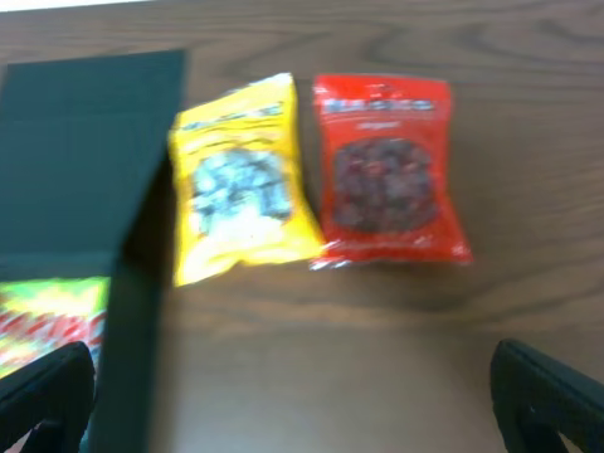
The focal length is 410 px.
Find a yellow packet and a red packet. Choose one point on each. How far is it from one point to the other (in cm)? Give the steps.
Yellow packet: at (246, 220), depth ≈ 30.7 cm
Red packet: at (388, 218), depth ≈ 29.8 cm
Gap in the image plane ≈ 10.4 cm
Depth gap = 30.7 - 29.8 = 0.9 cm
Distance = sqrt(gap in the image plane^2 + depth gap^2) = sqrt(10.4^2 + 0.9^2) = 10.4 cm
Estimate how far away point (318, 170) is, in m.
0.348
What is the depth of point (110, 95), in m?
0.399
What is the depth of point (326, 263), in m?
0.318
